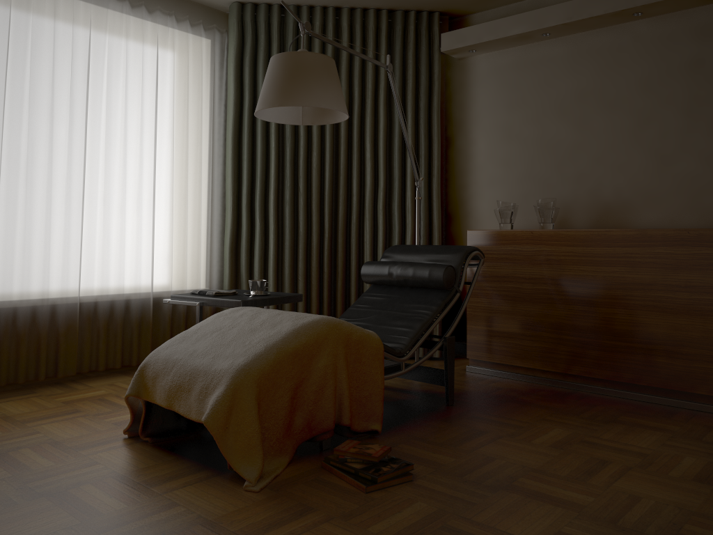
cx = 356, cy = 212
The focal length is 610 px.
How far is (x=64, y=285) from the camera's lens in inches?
136

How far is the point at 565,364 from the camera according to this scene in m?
3.47

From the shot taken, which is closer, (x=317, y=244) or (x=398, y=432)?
(x=398, y=432)

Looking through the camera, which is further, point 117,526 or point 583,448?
point 583,448

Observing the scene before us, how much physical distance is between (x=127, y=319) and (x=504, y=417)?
2.31 metres

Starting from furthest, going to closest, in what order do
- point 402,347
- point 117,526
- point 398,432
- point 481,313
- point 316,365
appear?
point 481,313
point 402,347
point 398,432
point 316,365
point 117,526

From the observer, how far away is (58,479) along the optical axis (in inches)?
82.1

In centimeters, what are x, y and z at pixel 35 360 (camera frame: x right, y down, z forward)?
(-176, 81, 337)

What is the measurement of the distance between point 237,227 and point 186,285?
0.52 metres

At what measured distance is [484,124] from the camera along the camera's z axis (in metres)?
4.37

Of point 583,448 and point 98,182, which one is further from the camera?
point 98,182

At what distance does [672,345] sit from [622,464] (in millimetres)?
1067

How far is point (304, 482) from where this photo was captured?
6.83ft

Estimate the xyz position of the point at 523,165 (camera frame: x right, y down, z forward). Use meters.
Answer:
(1.13, -0.32, 4.16)

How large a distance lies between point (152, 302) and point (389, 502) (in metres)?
2.47

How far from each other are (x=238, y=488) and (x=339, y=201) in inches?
99.8

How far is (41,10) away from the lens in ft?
11.3

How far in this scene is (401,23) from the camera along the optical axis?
14.4ft

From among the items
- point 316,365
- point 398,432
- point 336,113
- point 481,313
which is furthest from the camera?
point 481,313

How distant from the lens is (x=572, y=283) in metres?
3.46

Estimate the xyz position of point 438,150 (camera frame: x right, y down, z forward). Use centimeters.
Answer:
(58, -43, 436)

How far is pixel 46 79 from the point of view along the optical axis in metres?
3.45

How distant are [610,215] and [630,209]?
0.12 metres
